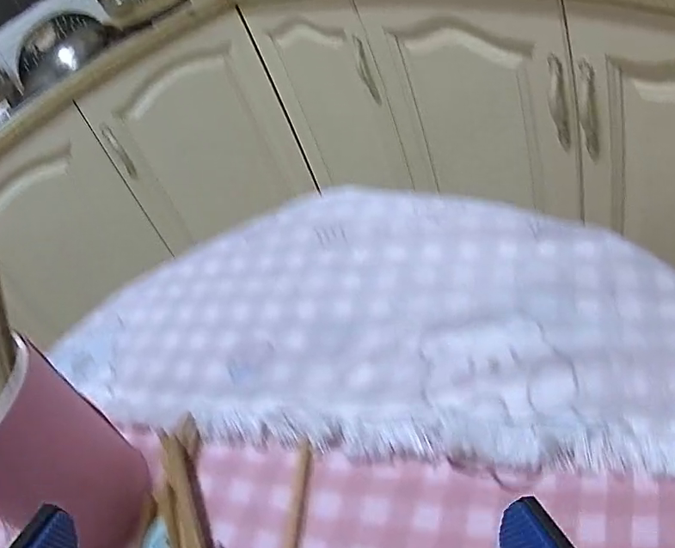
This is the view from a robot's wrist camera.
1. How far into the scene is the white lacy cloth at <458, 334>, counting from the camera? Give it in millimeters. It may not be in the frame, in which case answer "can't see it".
276
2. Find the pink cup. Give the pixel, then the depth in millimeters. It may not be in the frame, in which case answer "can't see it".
<46, 459>, 202 mm
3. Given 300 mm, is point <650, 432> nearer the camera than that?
yes
